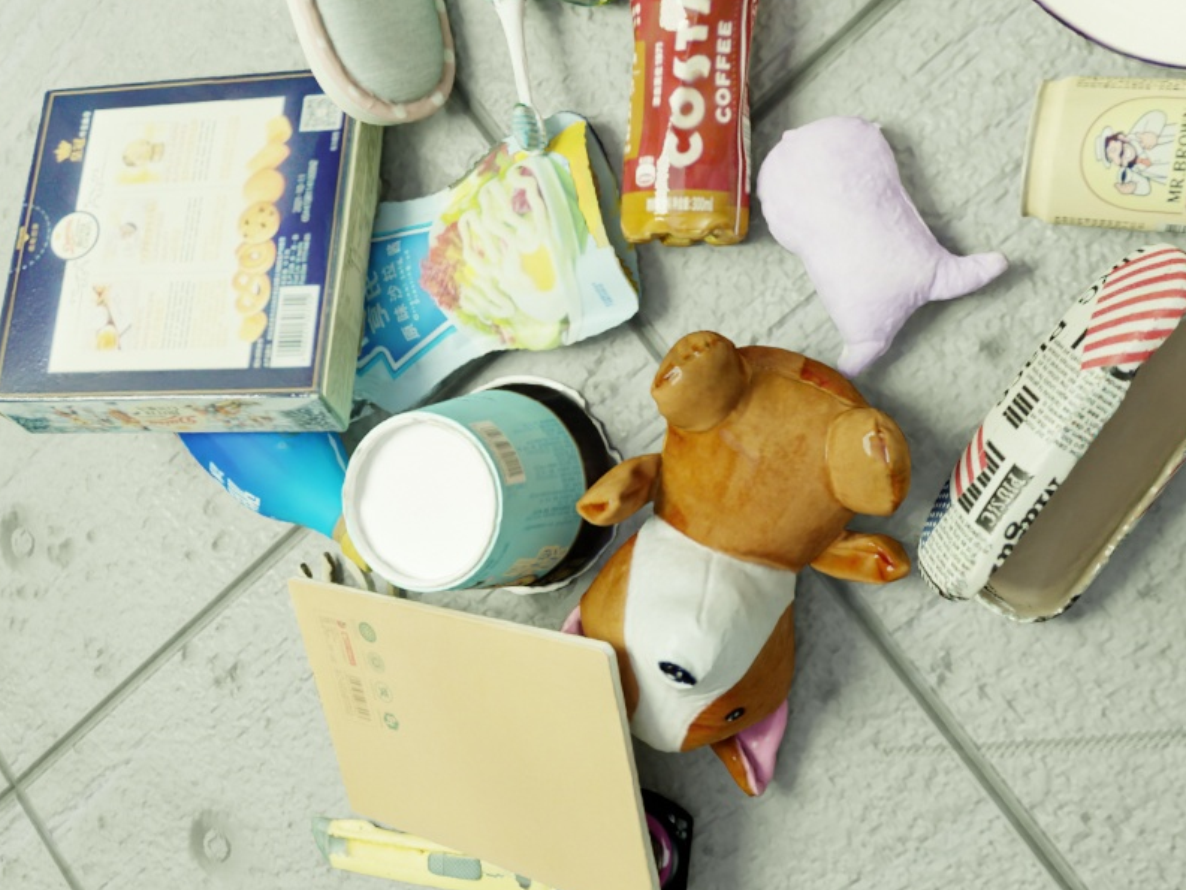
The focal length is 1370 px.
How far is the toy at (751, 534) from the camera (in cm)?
60.3
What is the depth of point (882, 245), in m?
0.58
